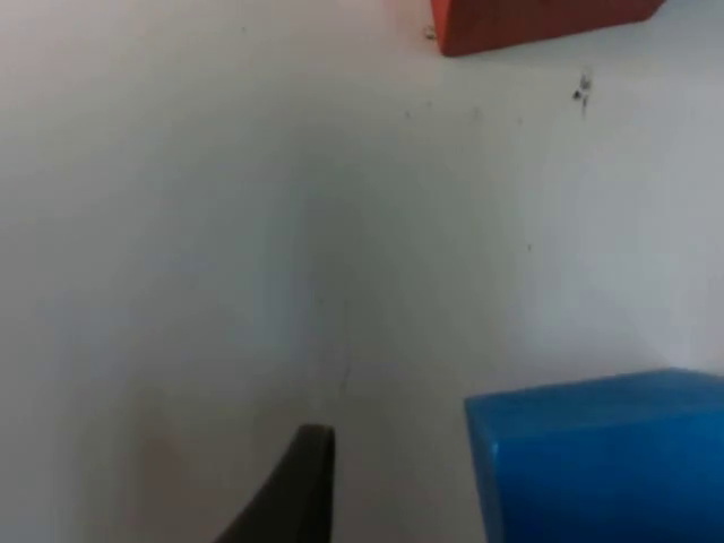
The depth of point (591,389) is 15.2 cm.
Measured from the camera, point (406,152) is 17.3 cm away.
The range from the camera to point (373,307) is 17.1 cm.
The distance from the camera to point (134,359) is 17.5 cm.
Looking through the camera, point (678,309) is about 16.6 cm away.
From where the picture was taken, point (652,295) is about 16.6 cm away.
